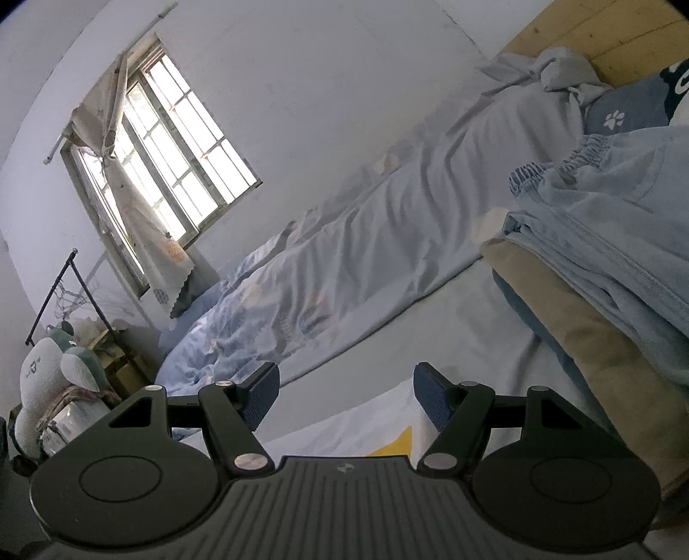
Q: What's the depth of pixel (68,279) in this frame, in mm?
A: 1367 mm, roughly.
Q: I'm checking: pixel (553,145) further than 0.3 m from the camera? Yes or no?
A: Yes.
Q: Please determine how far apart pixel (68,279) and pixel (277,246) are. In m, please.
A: About 1.382 m.
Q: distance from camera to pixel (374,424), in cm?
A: About 30.8 cm.
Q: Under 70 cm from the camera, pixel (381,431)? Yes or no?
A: Yes.
